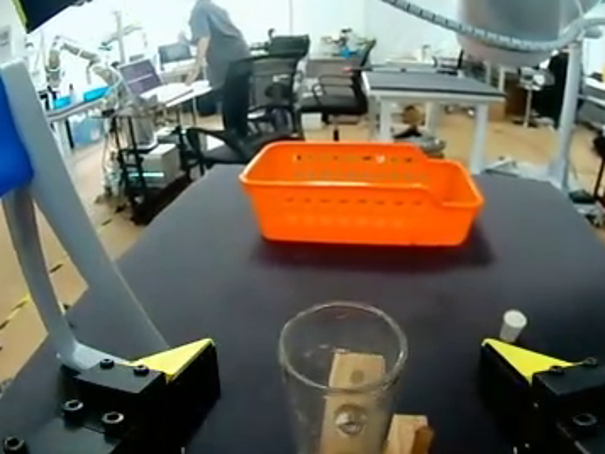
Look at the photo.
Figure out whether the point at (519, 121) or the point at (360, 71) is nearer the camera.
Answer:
point at (360, 71)
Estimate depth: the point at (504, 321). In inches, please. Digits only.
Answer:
11.1
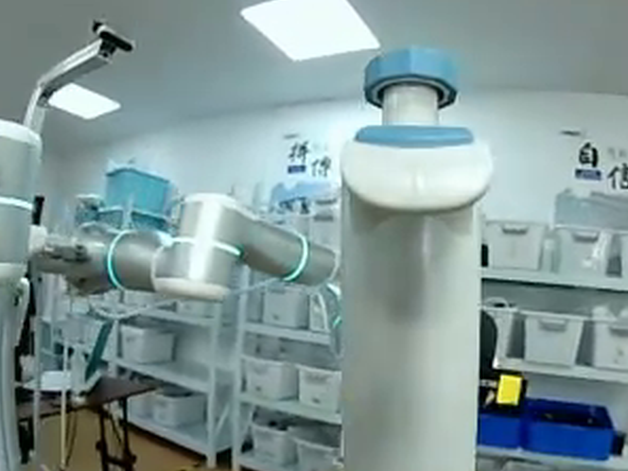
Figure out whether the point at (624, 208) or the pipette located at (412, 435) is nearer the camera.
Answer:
pipette located at (412, 435)
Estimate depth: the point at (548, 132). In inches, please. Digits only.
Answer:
96.2
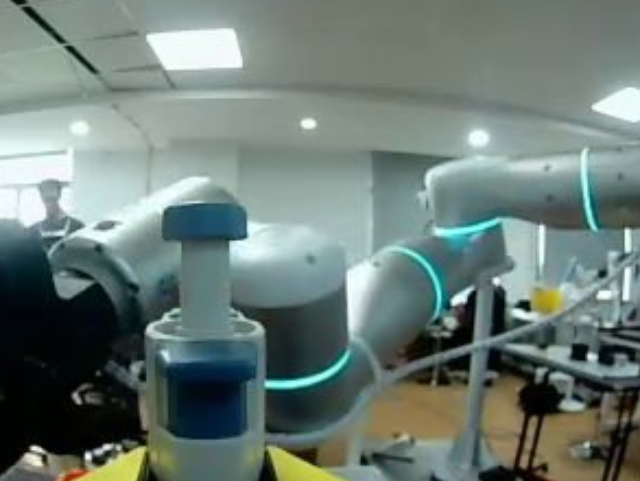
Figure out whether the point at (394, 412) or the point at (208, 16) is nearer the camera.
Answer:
point at (208, 16)
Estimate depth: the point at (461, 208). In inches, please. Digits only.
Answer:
23.9
